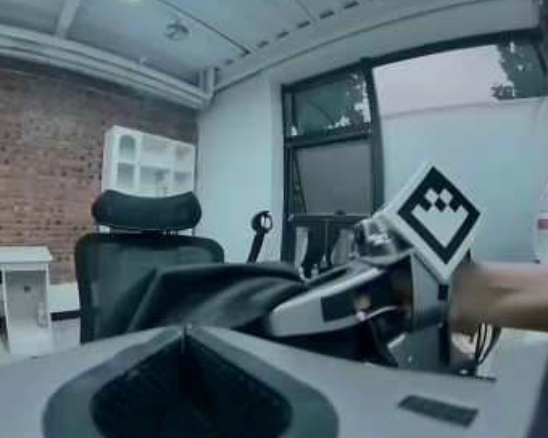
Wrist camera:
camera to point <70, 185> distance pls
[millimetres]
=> 1624 millimetres
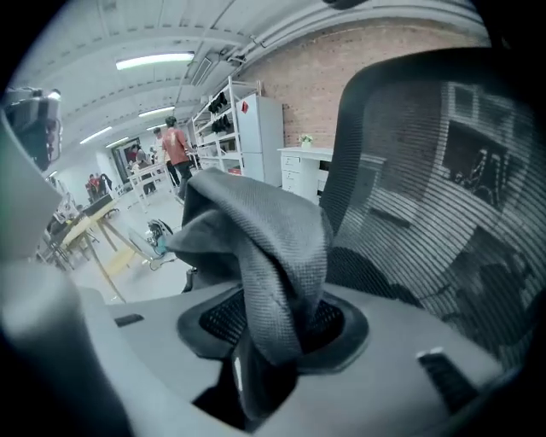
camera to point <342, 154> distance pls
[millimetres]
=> 184 millimetres
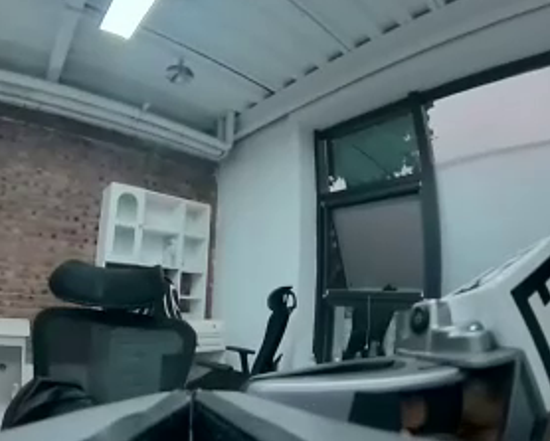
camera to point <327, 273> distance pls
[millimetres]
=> 2488 millimetres
